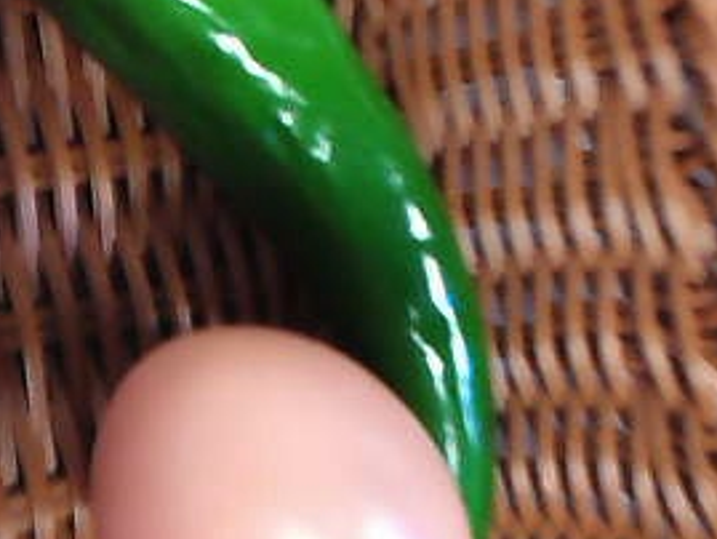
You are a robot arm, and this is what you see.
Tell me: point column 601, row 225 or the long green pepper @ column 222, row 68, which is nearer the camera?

Of point column 601, row 225 and the long green pepper @ column 222, row 68, the one in front from the camera's view is the long green pepper @ column 222, row 68.

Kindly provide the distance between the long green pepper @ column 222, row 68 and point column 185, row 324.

Measured point to point, the long green pepper @ column 222, row 68 and point column 185, row 324 are 4.3 centimeters apart.

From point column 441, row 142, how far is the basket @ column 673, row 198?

Going straight from point column 441, row 142 to the basket @ column 673, row 198 covers 3.8 centimeters.

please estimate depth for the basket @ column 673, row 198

In camera coordinates, the basket @ column 673, row 198 has a depth of 17.1 centimeters.

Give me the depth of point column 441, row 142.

The camera sees point column 441, row 142 at a depth of 19.0 centimeters.

